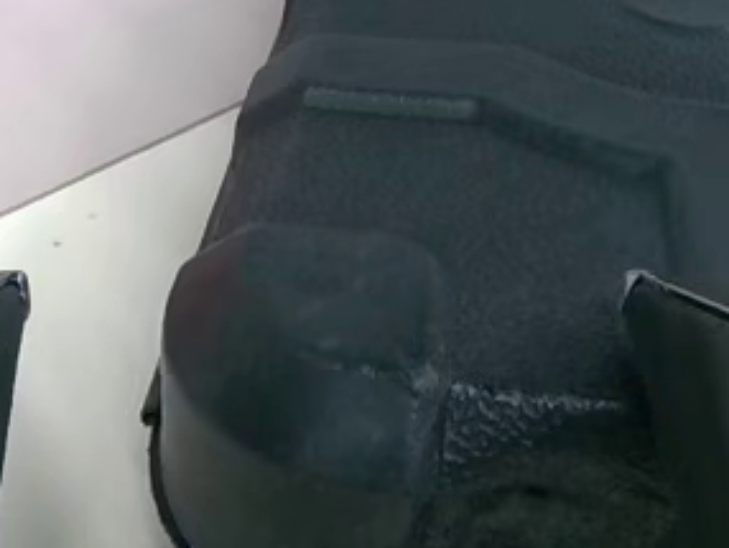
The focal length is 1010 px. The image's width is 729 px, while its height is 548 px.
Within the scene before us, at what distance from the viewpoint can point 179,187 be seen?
0.677ft

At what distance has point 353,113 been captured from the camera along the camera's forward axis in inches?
5.44

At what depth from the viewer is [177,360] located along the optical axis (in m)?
0.10

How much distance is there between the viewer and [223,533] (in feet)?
0.36

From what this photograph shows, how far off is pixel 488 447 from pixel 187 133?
136mm

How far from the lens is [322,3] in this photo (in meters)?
0.17

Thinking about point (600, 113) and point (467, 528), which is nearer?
point (467, 528)

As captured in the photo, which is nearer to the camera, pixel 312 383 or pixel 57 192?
pixel 312 383

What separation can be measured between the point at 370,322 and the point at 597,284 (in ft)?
0.09

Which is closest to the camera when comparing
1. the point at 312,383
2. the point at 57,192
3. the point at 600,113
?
the point at 312,383

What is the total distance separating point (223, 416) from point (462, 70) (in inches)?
2.61

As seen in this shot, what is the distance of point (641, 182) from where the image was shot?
5.03 inches

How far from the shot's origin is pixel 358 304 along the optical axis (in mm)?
103

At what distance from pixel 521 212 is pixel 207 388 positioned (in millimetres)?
44

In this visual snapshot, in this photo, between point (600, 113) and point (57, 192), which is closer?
point (600, 113)

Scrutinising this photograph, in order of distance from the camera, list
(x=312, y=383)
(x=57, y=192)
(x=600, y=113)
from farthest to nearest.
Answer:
(x=57, y=192)
(x=600, y=113)
(x=312, y=383)

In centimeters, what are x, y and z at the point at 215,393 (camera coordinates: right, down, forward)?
(-1.5, 1.2, 10.1)

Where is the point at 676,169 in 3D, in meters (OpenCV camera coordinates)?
(0.038, -0.013, 0.128)

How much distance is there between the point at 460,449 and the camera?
0.335 feet

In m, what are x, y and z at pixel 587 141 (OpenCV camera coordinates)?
(0.028, -0.017, 0.132)

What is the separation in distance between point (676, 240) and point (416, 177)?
1.22 inches

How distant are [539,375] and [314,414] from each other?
2.3 centimetres

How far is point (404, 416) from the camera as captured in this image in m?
0.10
